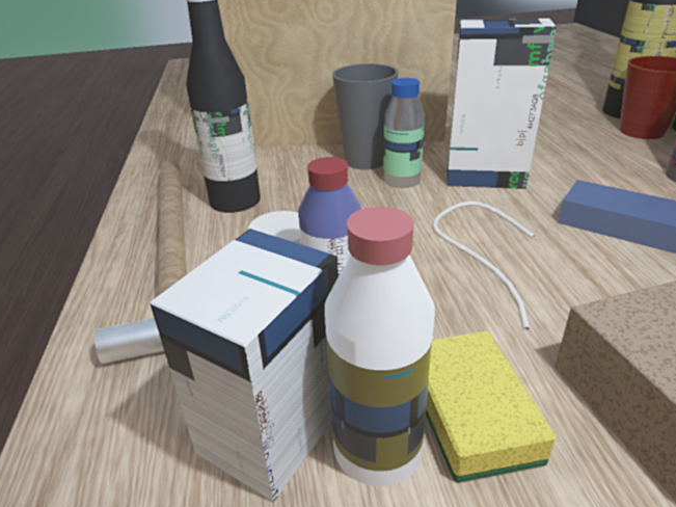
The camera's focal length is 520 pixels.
Need depth of the surface at x=564, y=376 from the camera. [centimeters]
Answer:
36.9 centimeters
The surface at x=540, y=67 is how far from the camera? [centimeters]
Answer:
52.2 centimeters
How far is the surface at x=649, y=91 from the surface at x=540, y=67? [centimeters]
Answer:
23.2 centimeters
Does the box near x=661, y=379 sit beyond the 38 centimeters mark from the camera?
Answer:
No
Checking: how far is the cup near x=363, y=111 from my camera right now? [centimeters]
Answer:
60.5 centimeters
